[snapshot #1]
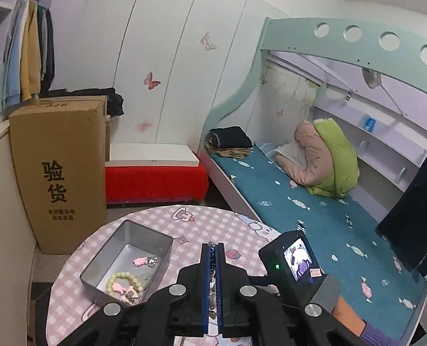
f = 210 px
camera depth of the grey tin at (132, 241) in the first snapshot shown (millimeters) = 362
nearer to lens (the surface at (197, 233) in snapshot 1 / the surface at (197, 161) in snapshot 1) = surface at (197, 233) in snapshot 1
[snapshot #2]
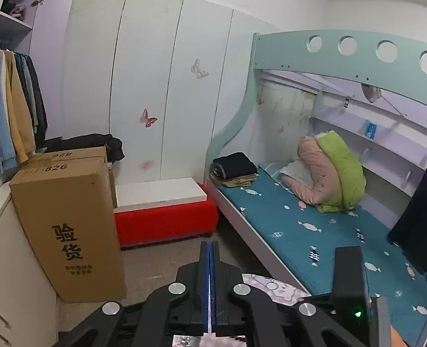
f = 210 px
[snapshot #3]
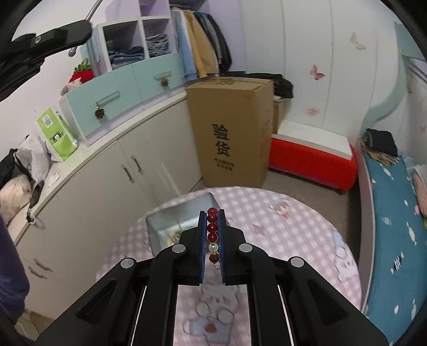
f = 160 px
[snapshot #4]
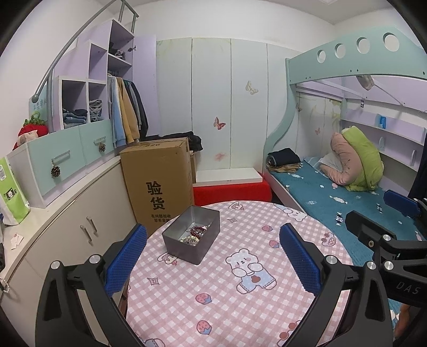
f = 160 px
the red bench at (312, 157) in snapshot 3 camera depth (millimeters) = 1070
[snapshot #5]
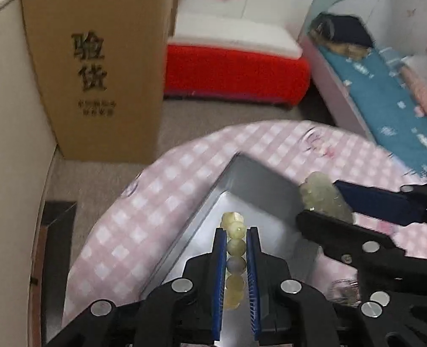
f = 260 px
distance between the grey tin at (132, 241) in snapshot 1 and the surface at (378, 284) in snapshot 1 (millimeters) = 1187
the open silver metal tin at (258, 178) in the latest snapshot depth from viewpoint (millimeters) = 230
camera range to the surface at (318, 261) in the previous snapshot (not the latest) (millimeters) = 65
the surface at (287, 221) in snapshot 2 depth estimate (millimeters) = 1290
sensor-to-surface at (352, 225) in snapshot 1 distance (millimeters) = 1210
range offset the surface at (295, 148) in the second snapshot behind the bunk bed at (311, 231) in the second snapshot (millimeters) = 937
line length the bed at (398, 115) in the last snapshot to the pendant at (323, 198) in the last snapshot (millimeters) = 1207
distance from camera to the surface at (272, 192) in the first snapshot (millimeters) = 1332
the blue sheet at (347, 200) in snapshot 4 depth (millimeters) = 1019
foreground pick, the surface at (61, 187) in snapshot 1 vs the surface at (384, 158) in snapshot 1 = surface at (61, 187) in snapshot 1
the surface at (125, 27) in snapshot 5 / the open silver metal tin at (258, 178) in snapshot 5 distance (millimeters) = 642
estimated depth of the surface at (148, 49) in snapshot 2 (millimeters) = 1207
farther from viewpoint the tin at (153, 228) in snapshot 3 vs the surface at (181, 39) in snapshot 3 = surface at (181, 39) in snapshot 3
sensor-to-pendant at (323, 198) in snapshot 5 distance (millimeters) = 137
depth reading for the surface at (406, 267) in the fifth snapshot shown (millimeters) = 73
